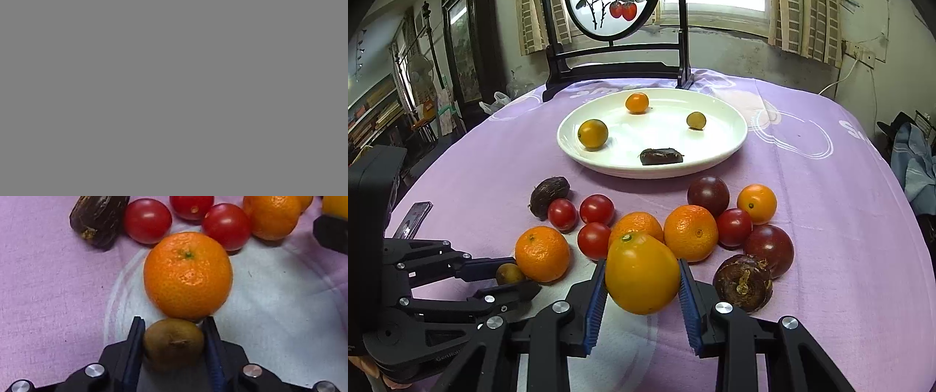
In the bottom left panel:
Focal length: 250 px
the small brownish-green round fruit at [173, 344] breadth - 1 inch
